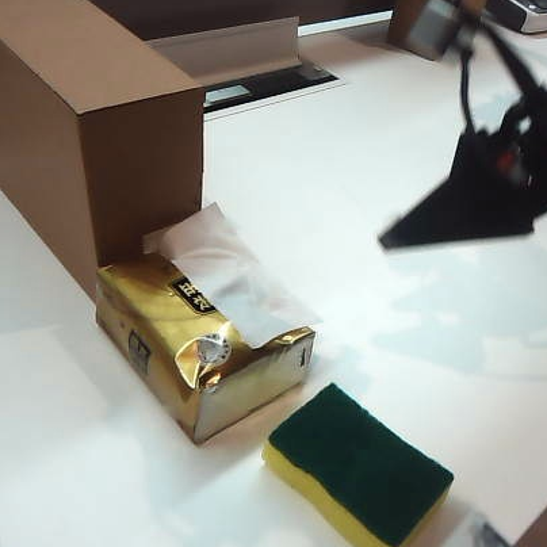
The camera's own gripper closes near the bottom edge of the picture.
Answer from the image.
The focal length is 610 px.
[request] Robot, how far forward along the approach axis is the sponge at pixel (371, 484) from your fingertips?
[A] 0.401 m
[B] 0.210 m
[reply] B
[request] Robot, how far forward along the approach axis is the tissue box at pixel (188, 352) from your fingertips?
[A] 0.138 m
[B] 0.073 m
[C] 0.263 m
[D] 0.038 m
[reply] C
[request] For alignment with the tissue box at pixel (188, 352), what lateral step should the arm take?
[A] right 0.059 m
[B] left 0.059 m
[reply] B
[request] How far does the sponge at pixel (371, 484) sit to either side of the jaws?
[A] right 0.056 m
[B] left 0.056 m
[reply] A
